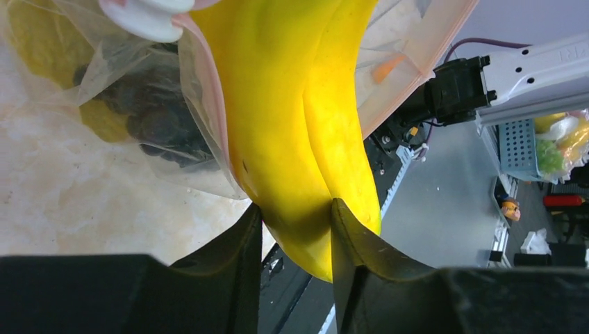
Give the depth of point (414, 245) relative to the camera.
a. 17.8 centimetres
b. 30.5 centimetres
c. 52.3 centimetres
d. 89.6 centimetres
c
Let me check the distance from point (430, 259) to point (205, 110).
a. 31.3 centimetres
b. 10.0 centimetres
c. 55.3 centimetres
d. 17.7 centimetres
c
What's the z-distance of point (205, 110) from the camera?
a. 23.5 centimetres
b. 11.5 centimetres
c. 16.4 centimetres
b
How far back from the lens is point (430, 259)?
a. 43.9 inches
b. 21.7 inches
b
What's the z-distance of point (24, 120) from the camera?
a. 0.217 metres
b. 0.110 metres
a
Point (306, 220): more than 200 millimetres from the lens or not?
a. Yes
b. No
b
